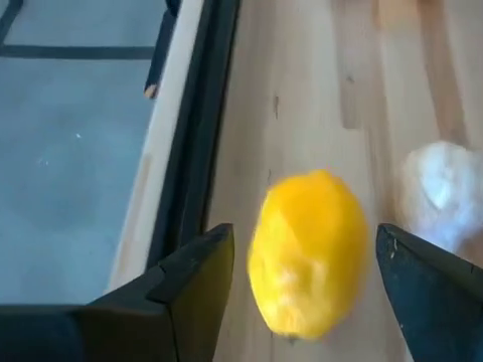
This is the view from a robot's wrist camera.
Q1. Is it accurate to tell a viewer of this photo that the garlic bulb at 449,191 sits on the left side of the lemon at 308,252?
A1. no

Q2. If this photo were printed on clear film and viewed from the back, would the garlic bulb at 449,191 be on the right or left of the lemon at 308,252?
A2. left

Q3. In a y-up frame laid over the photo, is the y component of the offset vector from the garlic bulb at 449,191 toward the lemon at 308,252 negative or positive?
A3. negative

